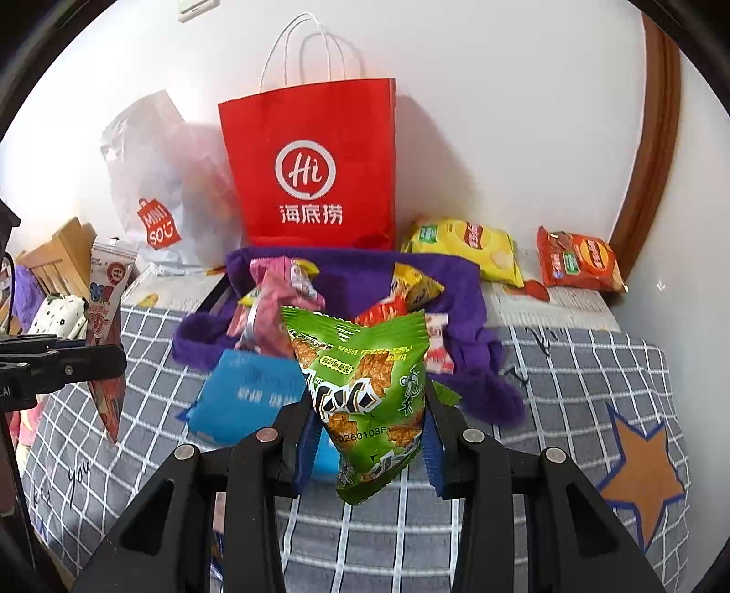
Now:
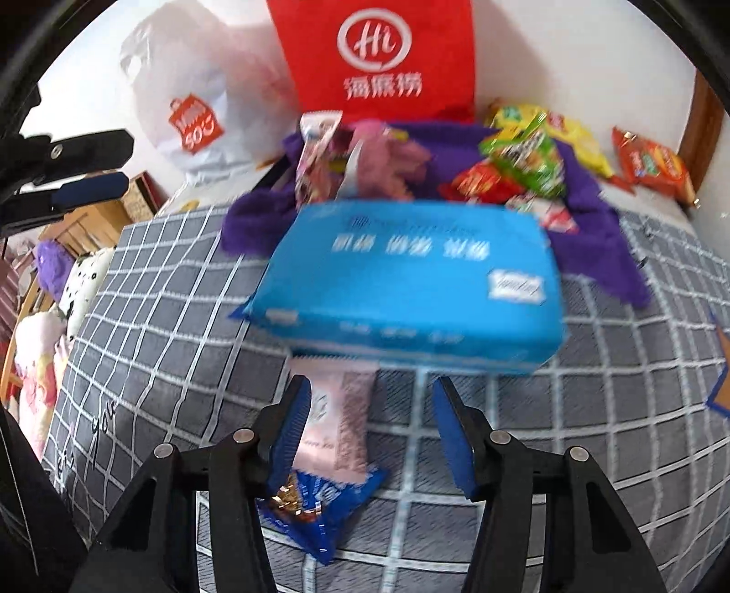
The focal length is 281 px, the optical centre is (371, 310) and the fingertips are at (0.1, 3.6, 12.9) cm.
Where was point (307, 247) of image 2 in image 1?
[223, 390]
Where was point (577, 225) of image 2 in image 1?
[452, 361]
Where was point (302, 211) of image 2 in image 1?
[223, 356]
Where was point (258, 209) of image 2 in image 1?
[199, 332]
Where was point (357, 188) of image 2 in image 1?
[256, 339]
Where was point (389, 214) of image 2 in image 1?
[274, 371]
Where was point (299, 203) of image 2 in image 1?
[227, 334]
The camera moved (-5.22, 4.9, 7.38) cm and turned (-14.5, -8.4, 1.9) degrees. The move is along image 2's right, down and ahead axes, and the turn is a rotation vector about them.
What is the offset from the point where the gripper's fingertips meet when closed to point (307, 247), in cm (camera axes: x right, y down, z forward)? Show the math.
In image 1: (223, 390)
Lens distortion: too large to triangulate
Depth by eye ≈ 14.7 cm
Right of the camera ≈ -3.5 cm
Down from the camera ≈ -3.4 cm
Offset = (right, down, depth) − fingertips = (-3.5, -3.4, 14.7) − (0.1, 3.6, 12.9) = (-3.6, -7.0, 1.8) cm
Would the fingertips close on that exact spot? no
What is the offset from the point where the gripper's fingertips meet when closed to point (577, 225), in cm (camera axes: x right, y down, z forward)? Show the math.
In image 1: (452, 361)
Lens distortion: too large to triangulate
Depth by eye ≈ 18.3 cm
Right of the camera ≈ 17.6 cm
Down from the camera ≈ -7.2 cm
Offset = (right, down, depth) − fingertips = (17.6, -7.2, 18.3) − (0.1, 3.6, 12.9) = (17.5, -10.8, 5.4) cm
Would the fingertips close on that exact spot? no
